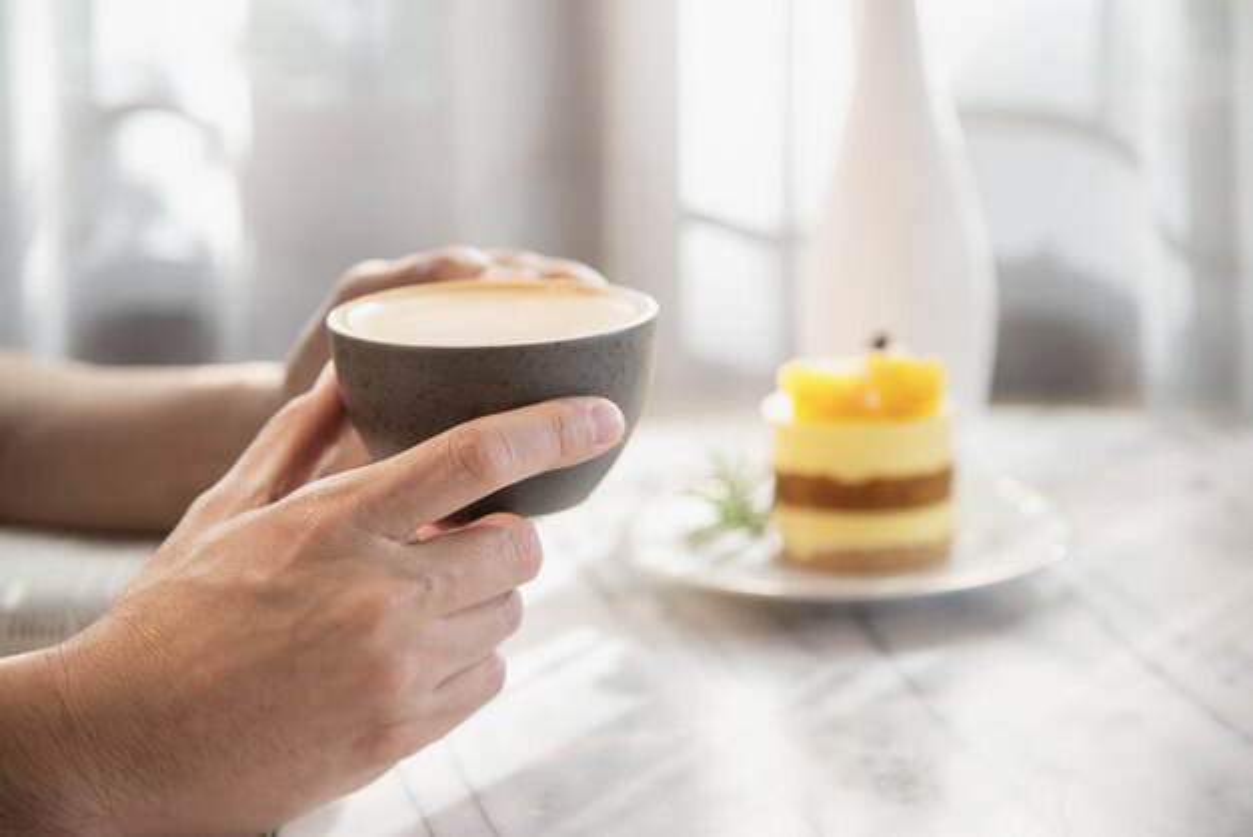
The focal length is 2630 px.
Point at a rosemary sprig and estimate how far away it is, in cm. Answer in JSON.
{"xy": [731, 503], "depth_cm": 103.9}
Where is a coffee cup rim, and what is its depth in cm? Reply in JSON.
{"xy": [495, 281], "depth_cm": 85.3}
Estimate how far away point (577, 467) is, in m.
0.781
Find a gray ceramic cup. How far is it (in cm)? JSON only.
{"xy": [491, 383], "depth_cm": 76.3}
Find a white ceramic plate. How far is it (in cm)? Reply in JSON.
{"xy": [757, 571], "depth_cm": 98.6}
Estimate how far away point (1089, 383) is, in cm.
139.1
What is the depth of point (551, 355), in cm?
76.2
